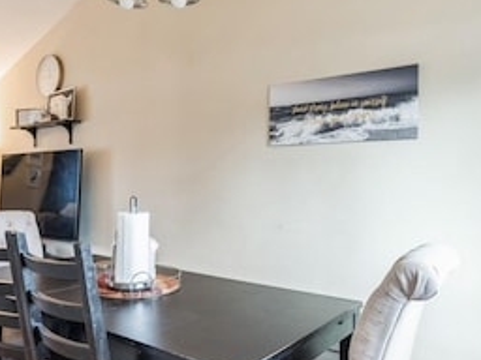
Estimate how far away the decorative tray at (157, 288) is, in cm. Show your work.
Edge pixels: (96, 280), (180, 287)
Physical size ≈ 33.4 cm
Size in pixels = √((180 - 96)² + (287 - 280)²) = 84 px
Focal length ≈ 470 px
Distance = focal length × physical size / size in pixels = 470 × 33.4 / 84 = 186.9 cm
